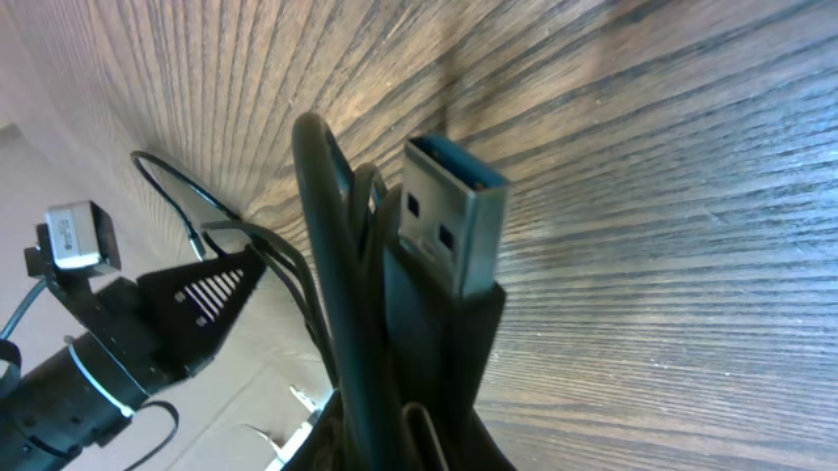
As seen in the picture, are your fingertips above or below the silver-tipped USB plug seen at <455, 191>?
below

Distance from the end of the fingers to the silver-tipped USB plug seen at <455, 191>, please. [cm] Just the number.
4.8

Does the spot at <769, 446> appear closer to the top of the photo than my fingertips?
no

